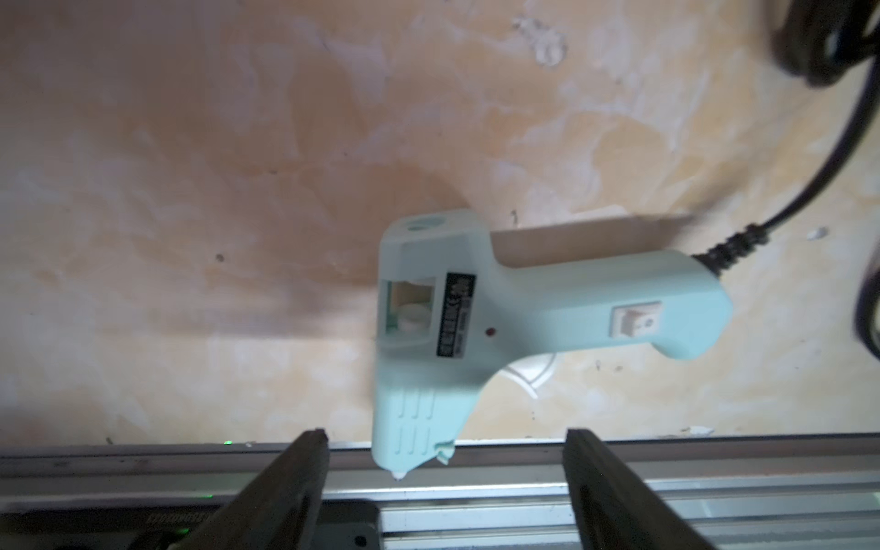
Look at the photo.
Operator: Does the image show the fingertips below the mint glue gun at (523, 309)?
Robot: Yes.
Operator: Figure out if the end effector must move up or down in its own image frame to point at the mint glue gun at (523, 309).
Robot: Up.
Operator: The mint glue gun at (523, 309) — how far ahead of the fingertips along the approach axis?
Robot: Roughly 0.7 in.
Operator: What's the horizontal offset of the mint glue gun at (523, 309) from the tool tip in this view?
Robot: Right 0.9 in.
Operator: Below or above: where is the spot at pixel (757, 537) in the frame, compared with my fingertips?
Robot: Below.
